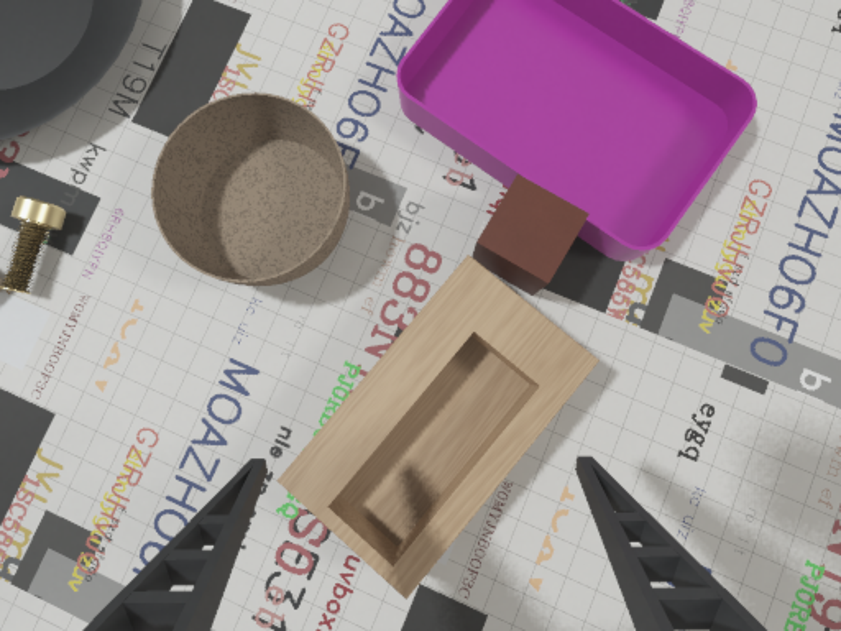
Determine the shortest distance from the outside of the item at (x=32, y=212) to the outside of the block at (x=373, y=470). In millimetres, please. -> 147
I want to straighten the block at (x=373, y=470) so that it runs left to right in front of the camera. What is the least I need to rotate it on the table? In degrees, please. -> 50
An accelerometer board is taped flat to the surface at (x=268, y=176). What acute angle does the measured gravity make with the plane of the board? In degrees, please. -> 90
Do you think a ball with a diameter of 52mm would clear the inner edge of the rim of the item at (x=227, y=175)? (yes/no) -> Yes.
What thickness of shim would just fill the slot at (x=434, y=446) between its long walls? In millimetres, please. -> 33
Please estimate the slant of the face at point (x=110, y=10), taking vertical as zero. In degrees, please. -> 68
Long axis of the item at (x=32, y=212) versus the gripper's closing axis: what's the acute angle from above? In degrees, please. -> 77
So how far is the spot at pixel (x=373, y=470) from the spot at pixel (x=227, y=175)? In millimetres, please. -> 152
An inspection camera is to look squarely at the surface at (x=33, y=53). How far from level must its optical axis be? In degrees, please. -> 90
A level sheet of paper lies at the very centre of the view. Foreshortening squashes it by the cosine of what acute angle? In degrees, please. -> 7
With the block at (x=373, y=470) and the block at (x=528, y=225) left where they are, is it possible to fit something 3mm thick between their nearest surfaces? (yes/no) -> Yes.
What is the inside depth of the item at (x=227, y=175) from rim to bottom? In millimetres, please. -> 29
